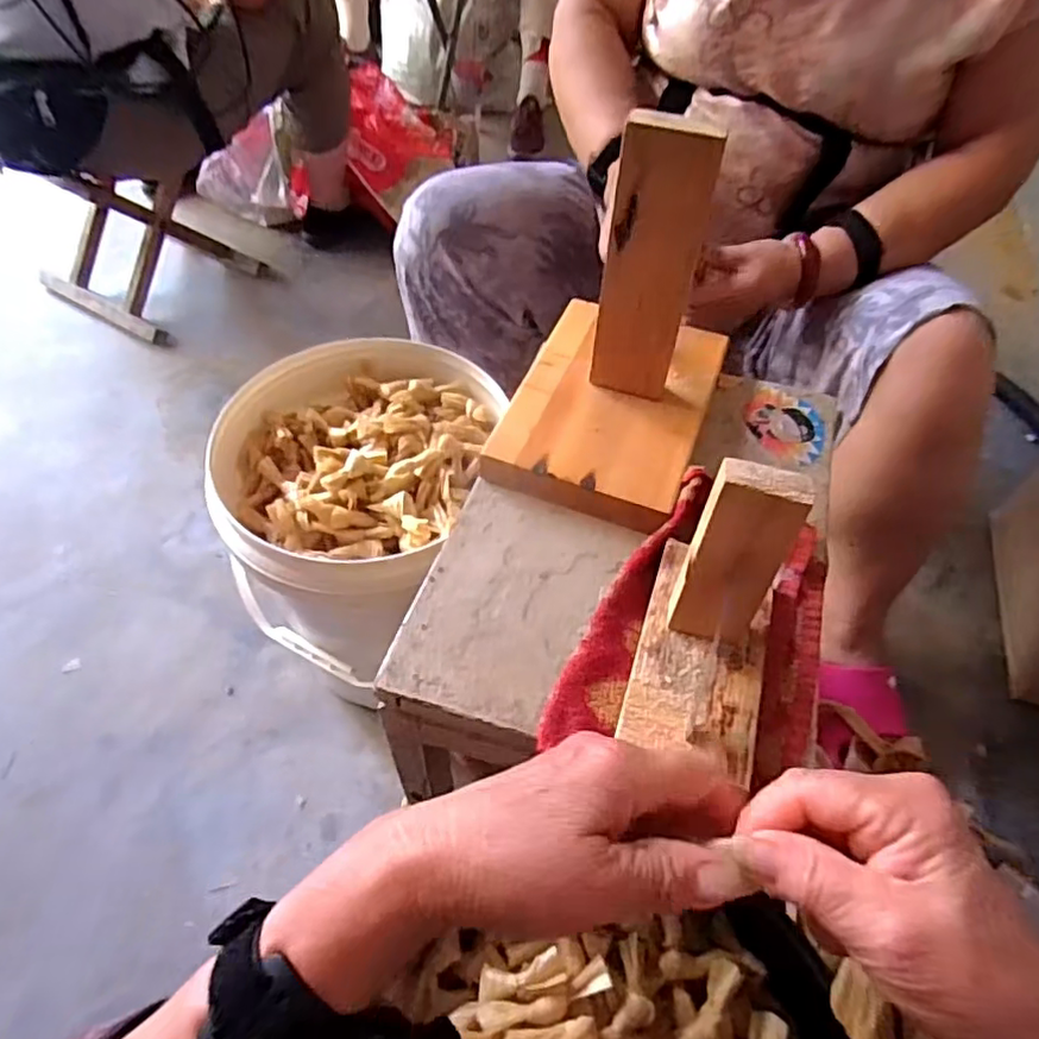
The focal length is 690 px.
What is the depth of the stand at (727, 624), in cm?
36.2
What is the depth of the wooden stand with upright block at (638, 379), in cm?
47.2
